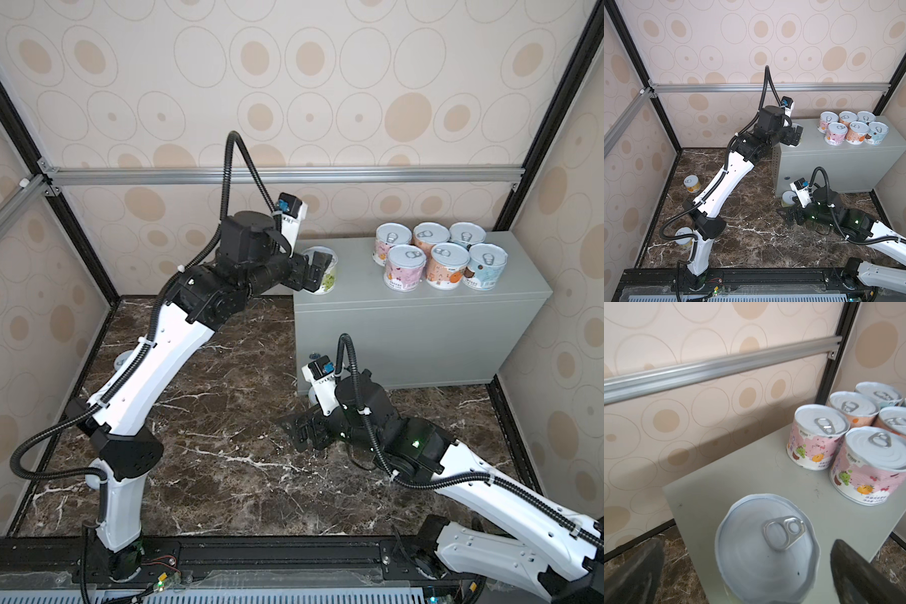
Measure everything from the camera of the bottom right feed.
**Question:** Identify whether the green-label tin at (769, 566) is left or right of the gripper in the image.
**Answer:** Should be right.

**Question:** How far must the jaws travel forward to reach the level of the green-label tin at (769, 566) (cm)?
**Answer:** 0.8 cm forward.

